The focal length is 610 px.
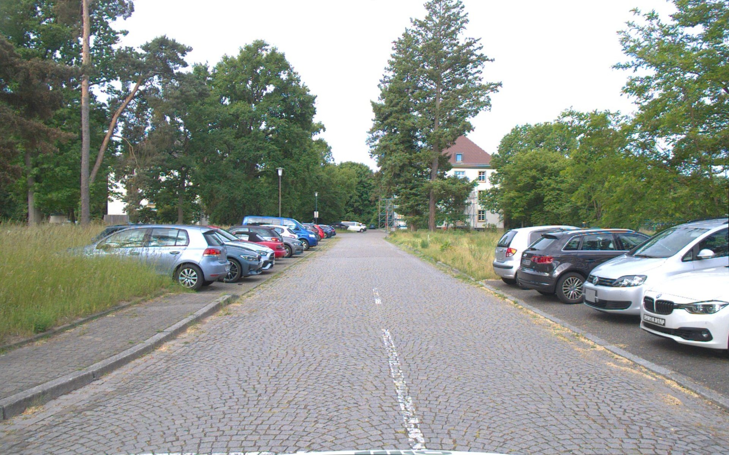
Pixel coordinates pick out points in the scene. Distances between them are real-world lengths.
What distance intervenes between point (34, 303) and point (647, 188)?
1498 centimetres

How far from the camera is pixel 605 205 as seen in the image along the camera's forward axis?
19.4 metres

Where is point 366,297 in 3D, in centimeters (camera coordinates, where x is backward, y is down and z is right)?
(-1336, 153, -9)

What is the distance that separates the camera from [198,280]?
14.1 metres

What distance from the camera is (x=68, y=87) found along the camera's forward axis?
575 inches

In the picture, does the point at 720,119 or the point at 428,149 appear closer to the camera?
the point at 720,119

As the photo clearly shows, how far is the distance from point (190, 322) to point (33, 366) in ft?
10.6

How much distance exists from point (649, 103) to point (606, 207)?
327cm

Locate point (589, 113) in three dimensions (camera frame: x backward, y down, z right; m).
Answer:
(-19.18, -3.28, 6.83)

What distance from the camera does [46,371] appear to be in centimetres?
635

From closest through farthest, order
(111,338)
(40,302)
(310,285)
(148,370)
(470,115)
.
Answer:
1. (148,370)
2. (111,338)
3. (40,302)
4. (310,285)
5. (470,115)

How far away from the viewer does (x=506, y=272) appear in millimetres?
15257

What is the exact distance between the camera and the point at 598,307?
10285mm

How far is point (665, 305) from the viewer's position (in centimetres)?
768

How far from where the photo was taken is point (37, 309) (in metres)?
8.45

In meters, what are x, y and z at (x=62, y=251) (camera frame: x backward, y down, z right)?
(-9.40, 0.41, -4.73)

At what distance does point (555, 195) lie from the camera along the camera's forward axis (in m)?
77.4

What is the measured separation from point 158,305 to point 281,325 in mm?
3030

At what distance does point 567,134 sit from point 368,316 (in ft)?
36.6

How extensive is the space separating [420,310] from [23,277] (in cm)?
645

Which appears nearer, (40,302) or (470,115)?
(40,302)

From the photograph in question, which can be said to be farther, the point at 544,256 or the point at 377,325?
the point at 544,256

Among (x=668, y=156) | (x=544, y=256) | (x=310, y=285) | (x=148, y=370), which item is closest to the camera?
(x=148, y=370)
